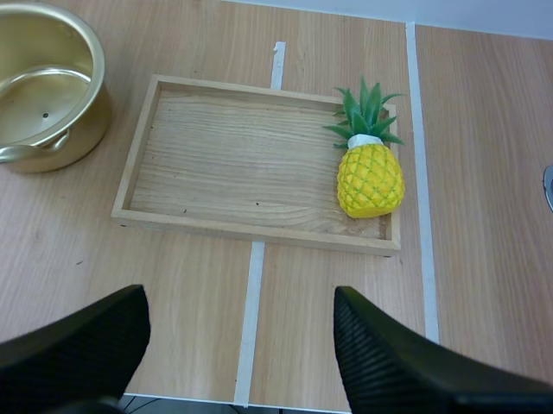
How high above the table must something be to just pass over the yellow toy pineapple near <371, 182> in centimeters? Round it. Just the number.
7
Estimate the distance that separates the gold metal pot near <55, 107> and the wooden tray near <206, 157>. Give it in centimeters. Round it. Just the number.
17
